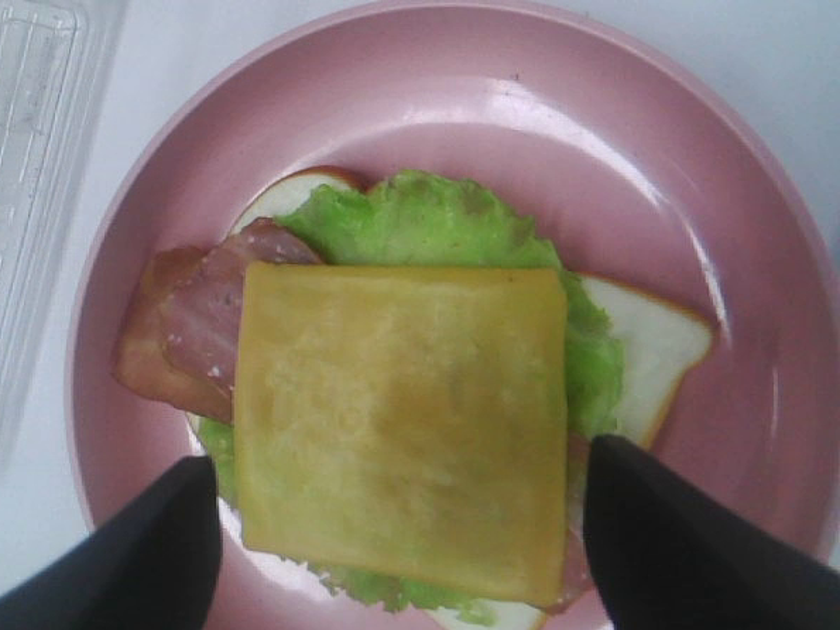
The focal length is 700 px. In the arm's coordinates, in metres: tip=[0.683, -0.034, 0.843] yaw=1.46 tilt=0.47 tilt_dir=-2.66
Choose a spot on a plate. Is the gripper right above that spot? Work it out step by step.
Plate: at (527, 99)
Spot straight below the gripper: (437, 452)
Offset right in the image ≈ 0.018 m
Offset up in the image ≈ 0.092 m
Image right, in the arm's axes = (cos(yaw), sin(yaw)) = (cos(1.46), sin(1.46)) = (0.111, 0.994)
Image up, in the arm's axes = (-sin(yaw), cos(yaw)) = (-0.994, 0.111)
Move = offset right * image right + offset up * image up = 0.018 * (0.111, 0.994) + 0.092 * (-0.994, 0.111) = (-0.089, 0.028) m
New position = tip + move = (0.683, -0.034) + (-0.089, 0.028) = (0.594, -0.006) m
Distance to move = sqrt((-0.089)^2 + 0.028^2) = 0.093 m
Lined up (within 0.02 m)? 0.093 >= 0.02, so no
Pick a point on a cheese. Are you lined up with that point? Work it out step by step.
Cheese: at (403, 406)
Spot straight below the gripper: (437, 452)
Offset right in the image ≈ -0.008 m
Offset up in the image ≈ 0.010 m
Image right, in the arm's axes = (cos(yaw), sin(yaw)) = (cos(1.46), sin(1.46)) = (0.111, 0.994)
Image up, in the arm's axes = (-sin(yaw), cos(yaw)) = (-0.994, 0.111)
Move = offset right * image right + offset up * image up = -0.008 * (0.111, 0.994) + 0.010 * (-0.994, 0.111) = (-0.011, -0.007) m
New position = tip + move = (0.683, -0.034) + (-0.011, -0.007) = (0.672, -0.041) m
Distance to move = sqrt((-0.011)^2 + (-0.007)^2) = 0.013 m
Lined up (within 0.02 m)? 0.013 < 0.02, so yes
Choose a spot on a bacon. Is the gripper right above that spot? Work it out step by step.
Bacon: at (177, 352)
Spot straight below the gripper: (437, 452)
Offset right in the image ≈ -0.077 m
Offset up in the image ≈ 0.022 m
Image right, in the arm's axes = (cos(yaw), sin(yaw)) = (cos(1.46), sin(1.46)) = (0.111, 0.994)
Image up, in the arm's axes = (-sin(yaw), cos(yaw)) = (-0.994, 0.111)
Move = offset right * image right + offset up * image up = -0.077 * (0.111, 0.994) + 0.022 * (-0.994, 0.111) = (-0.030, -0.074) m
New position = tip + move = (0.683, -0.034) + (-0.030, -0.074) = (0.653, -0.108) m
Distance to move = sqrt((-0.030)^2 + (-0.074)^2) = 0.080 m
Lined up (within 0.02 m)? 0.080 >= 0.02, so no
